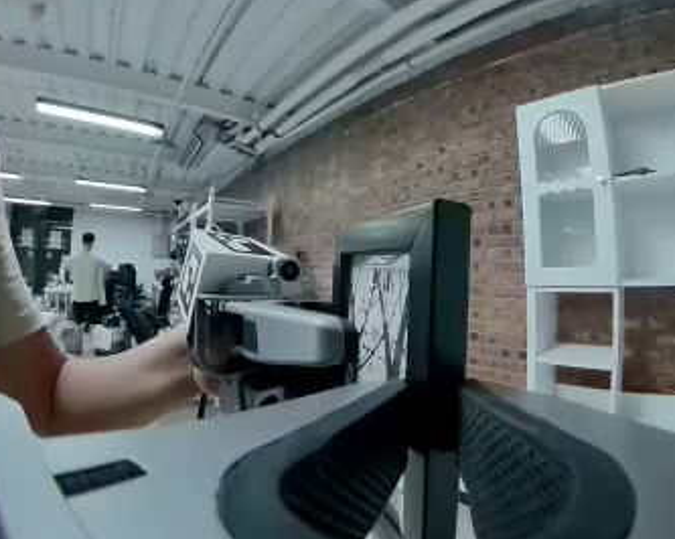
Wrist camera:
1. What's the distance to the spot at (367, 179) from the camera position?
approximately 204.1 cm
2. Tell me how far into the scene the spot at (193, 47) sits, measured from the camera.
approximately 208.5 cm
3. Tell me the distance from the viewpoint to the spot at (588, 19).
approximately 77.4 cm
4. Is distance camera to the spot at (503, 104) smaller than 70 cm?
no
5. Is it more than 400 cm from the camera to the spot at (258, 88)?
no
